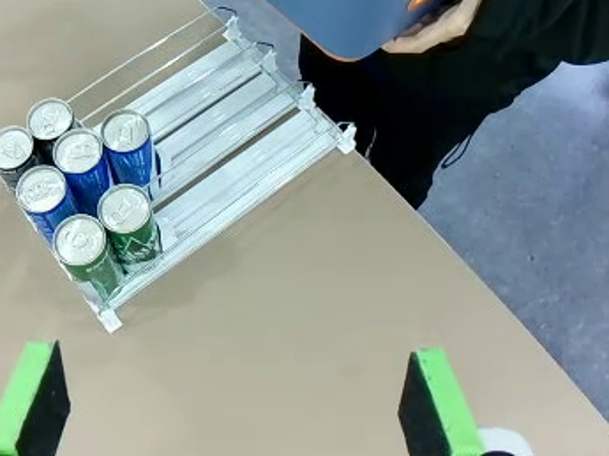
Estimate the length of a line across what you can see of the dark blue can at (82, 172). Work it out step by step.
True size ≈ 4.3 cm
Endpoints: (67, 180), (105, 161)
Size in the image = √((105 − 67)² + (180 − 161)²) = 42 px
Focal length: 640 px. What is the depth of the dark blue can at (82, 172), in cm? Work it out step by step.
Depth = focal length × true size / size in the image = 640 × 4.3 / 42 = 65.5 cm
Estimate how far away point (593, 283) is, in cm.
163.8
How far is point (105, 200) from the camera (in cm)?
61.1
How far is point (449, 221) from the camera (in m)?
1.73
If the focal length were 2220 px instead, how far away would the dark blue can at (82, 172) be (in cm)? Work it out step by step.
Depth = focal length × true size / size in the image = 2220 × 4.3 / 42 = 227.3 cm
